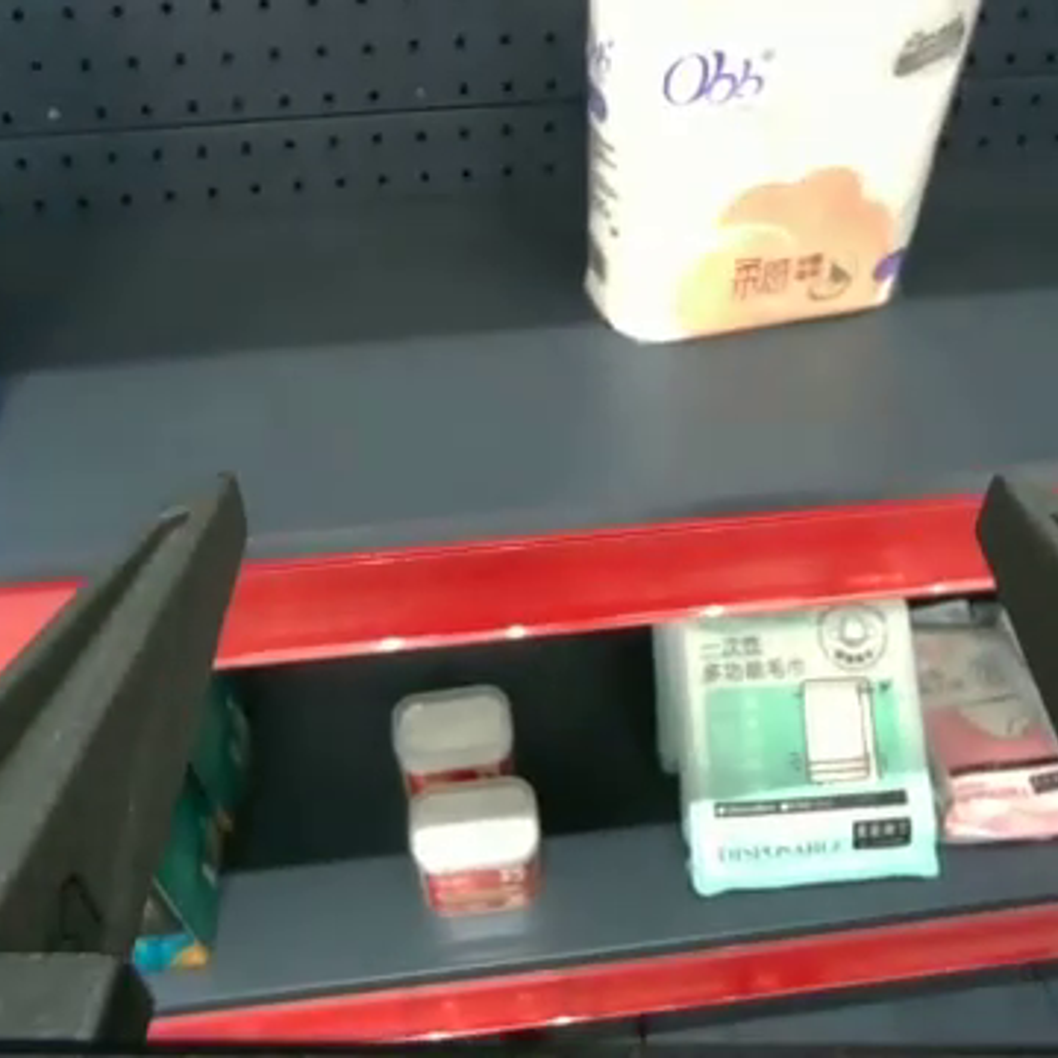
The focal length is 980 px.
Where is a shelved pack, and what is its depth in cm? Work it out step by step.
Position in the image: (768, 163)
Edges: (589, 171), (930, 171)
Apparent span = 930 - 589 = 341 px
Physical span ≈ 15.0 cm
Depth = focal length * physical span / apparent span = 980 * 15.0 / 341 = 43.1 cm
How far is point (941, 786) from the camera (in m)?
0.731
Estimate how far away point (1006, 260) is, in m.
0.509
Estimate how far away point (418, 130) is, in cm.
56.2
